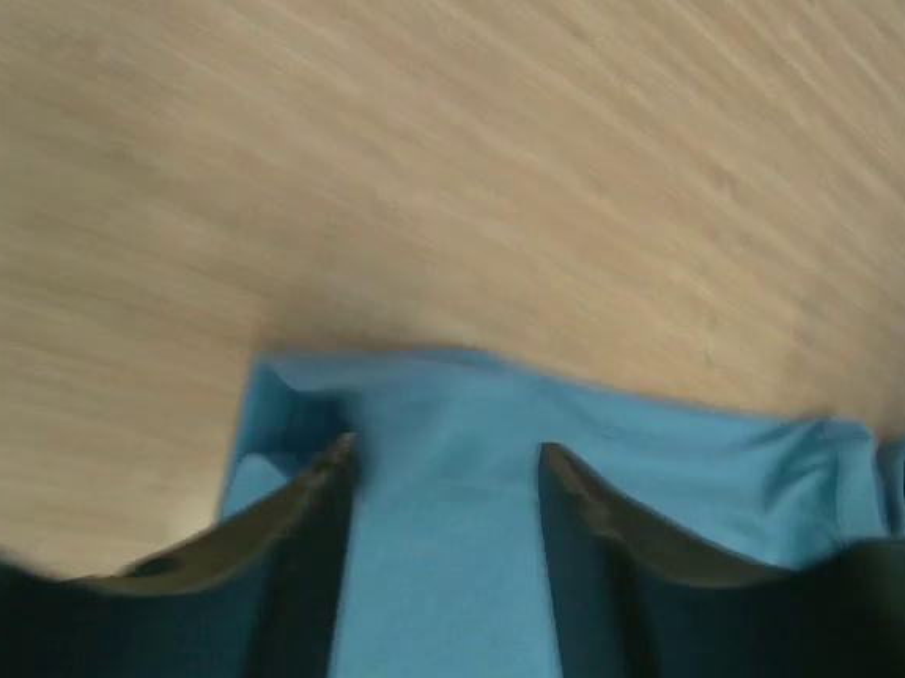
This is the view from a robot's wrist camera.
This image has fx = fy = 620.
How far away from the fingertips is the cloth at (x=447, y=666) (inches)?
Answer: 5.6 in.
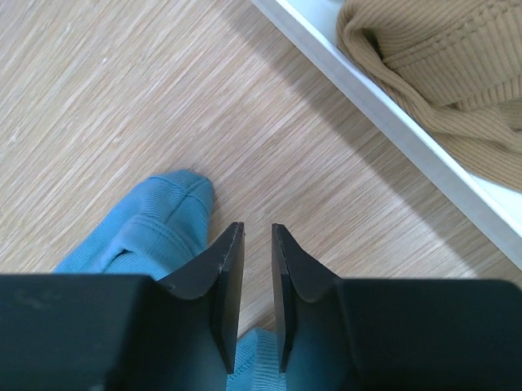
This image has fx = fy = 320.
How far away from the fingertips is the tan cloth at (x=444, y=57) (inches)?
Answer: 3.9 in.
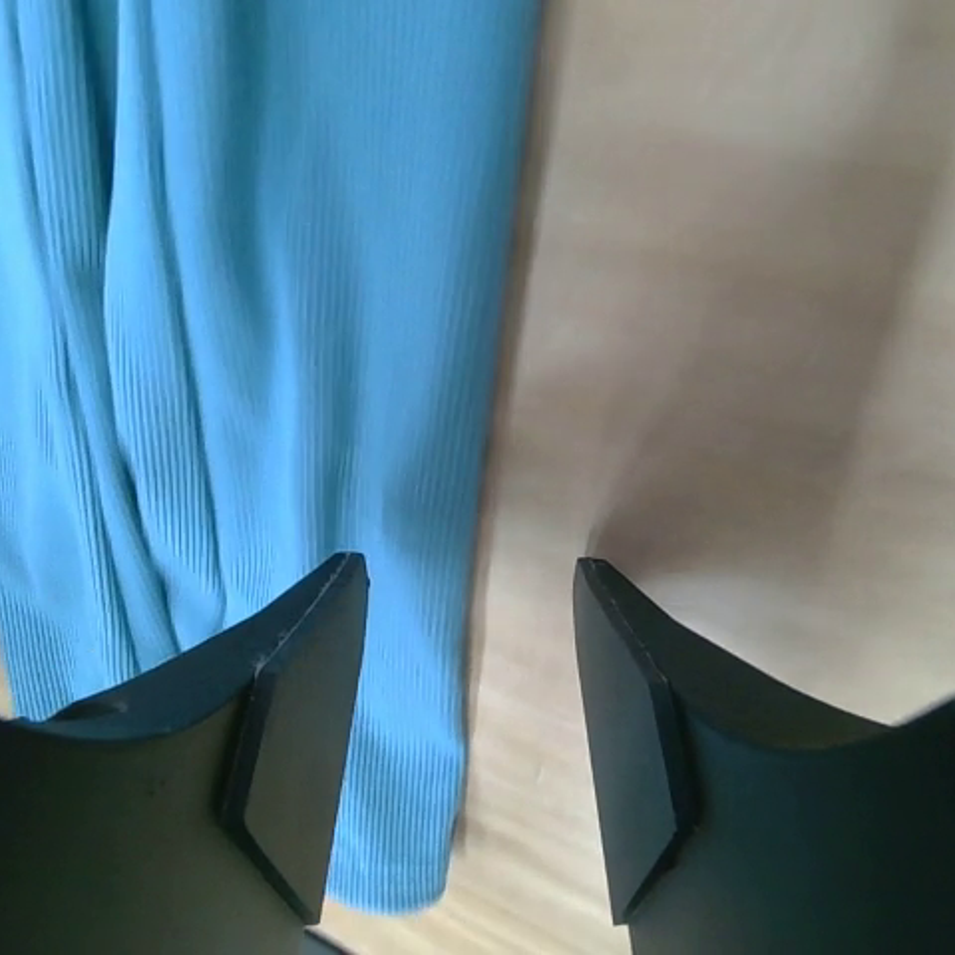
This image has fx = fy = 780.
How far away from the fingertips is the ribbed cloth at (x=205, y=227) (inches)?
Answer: 3.2 in.
